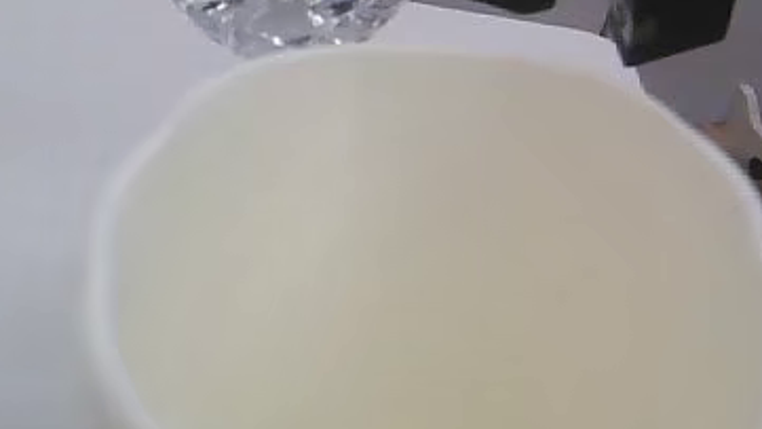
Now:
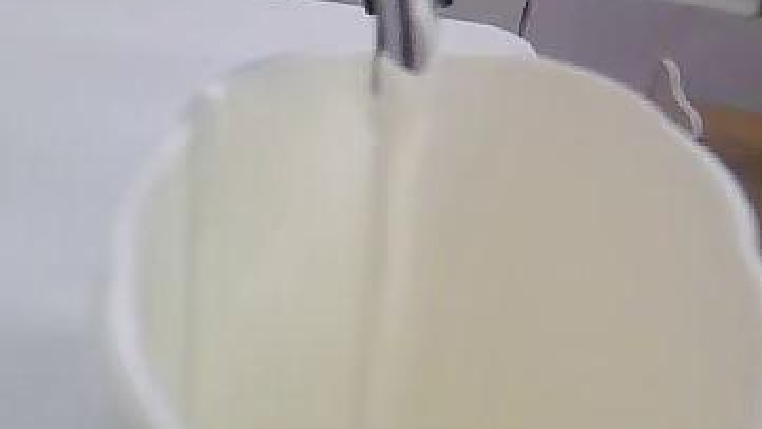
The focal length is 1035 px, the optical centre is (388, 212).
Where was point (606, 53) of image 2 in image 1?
[683, 76]
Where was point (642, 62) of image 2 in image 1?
[720, 86]
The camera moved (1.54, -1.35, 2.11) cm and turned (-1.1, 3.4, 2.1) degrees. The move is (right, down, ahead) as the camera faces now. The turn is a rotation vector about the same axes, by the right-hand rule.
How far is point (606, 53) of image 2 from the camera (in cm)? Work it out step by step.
Match in image 1: (683, 76)
Lens distortion: small
With the camera's turn undone = (683, 76) rotated by (1.1, -3.4, -2.1) degrees = (613, 48)
Shift in x = 613 − 606 = 7 px, too small to triangulate
Estimated depth ≈ 201.6 cm
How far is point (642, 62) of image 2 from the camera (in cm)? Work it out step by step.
Match in image 1: (720, 86)
Lens distortion: small
With the camera's turn undone = (720, 86) rotated by (1.1, -3.4, -2.1) degrees = (649, 57)
Shift in x = 649 − 642 = 7 px, too small to triangulate
Estimated depth ≈ 207.9 cm
